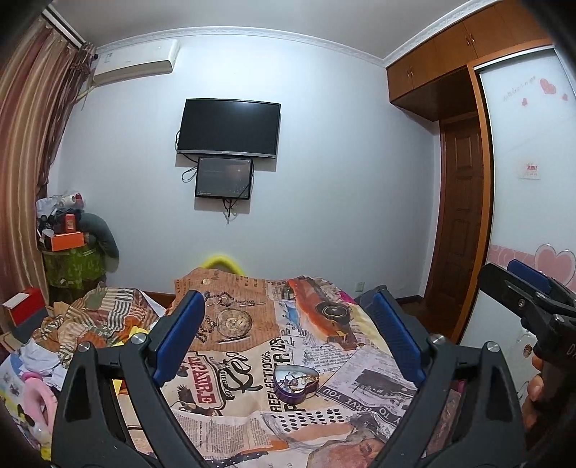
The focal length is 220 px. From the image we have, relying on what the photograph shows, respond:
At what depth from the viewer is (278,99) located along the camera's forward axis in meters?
1.499

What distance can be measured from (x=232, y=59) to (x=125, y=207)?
1457 millimetres

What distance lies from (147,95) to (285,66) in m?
1.160

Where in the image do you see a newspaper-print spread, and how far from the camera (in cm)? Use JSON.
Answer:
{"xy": [252, 324], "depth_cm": 71.8}

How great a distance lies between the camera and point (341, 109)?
5.298ft

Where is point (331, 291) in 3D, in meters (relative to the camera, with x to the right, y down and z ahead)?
(0.199, 0.278, 0.987)

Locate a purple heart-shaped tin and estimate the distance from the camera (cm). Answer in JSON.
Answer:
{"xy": [296, 382], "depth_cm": 37.9}

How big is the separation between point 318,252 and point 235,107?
128.4 cm

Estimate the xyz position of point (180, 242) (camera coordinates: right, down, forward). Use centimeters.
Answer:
(-80.4, 8.2, 150.9)

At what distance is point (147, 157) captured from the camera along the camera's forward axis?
135.3cm

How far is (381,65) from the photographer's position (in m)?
1.611

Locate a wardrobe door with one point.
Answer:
(522, 216)

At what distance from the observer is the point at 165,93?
1.294 meters

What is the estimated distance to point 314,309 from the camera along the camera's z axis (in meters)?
0.899

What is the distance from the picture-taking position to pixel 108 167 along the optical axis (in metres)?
1.271

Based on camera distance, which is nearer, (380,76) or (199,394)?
(199,394)

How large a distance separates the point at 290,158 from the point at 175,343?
1631 millimetres

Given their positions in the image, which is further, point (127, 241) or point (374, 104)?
point (374, 104)

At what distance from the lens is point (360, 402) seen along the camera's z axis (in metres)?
0.329

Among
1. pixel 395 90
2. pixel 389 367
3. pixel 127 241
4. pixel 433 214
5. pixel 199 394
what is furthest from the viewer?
pixel 433 214
